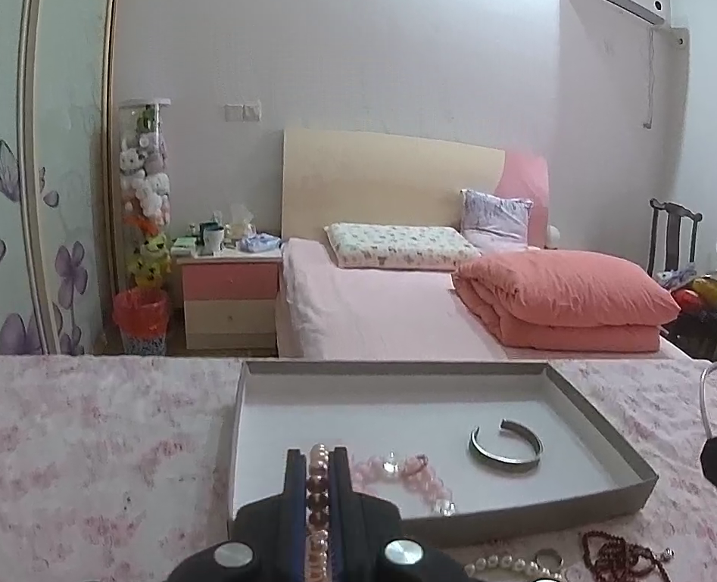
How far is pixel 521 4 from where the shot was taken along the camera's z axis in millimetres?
2216

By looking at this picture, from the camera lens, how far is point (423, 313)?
1547 millimetres

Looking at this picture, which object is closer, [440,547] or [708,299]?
[440,547]

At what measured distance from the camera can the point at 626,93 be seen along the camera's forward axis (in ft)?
8.21

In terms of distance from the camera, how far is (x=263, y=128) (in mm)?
2182

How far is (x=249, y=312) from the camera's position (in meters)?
2.08

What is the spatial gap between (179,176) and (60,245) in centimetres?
79.0

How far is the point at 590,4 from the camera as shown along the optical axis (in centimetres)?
227.8

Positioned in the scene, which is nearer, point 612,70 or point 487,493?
point 487,493

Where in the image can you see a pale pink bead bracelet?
(409, 474)

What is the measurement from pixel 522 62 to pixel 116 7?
2.18m

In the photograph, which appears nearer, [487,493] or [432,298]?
[487,493]

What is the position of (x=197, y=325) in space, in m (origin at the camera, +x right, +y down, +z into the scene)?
(-0.741, 0.151, 2.051)

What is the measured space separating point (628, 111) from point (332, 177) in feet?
6.70

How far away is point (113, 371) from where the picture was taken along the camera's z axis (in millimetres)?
444

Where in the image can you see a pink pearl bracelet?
(318, 523)

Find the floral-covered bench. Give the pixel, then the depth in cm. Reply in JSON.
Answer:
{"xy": [14, 500], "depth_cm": 24.5}

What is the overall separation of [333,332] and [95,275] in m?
1.29

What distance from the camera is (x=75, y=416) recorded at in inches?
14.06

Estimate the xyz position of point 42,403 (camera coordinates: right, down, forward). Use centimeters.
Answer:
(-30.6, 10.2, 36.6)
